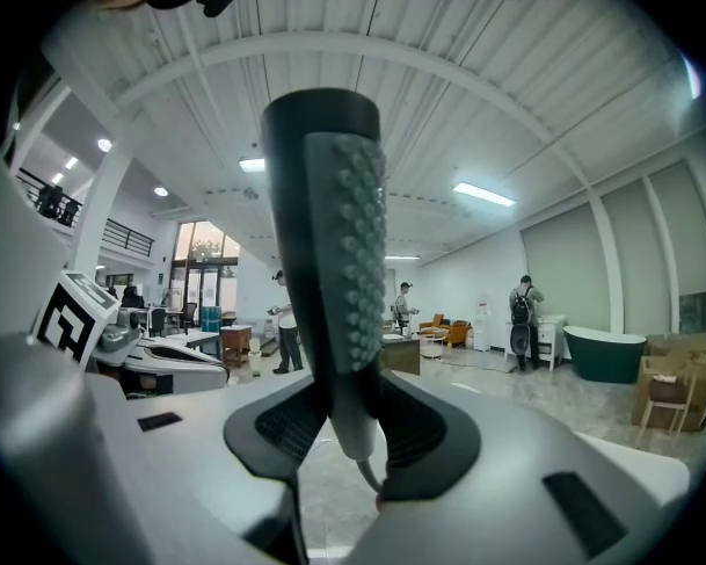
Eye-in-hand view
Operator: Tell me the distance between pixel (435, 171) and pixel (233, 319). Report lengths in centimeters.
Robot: Approx. 704.8 centimeters
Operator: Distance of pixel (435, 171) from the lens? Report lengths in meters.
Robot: Approx. 2.033 meters
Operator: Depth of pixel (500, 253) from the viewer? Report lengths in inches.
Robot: Approx. 129.8 inches
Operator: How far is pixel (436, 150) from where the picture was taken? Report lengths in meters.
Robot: Approx. 1.672 meters
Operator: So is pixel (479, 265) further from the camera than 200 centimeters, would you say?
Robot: Yes
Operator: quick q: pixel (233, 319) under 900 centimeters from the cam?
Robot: Yes
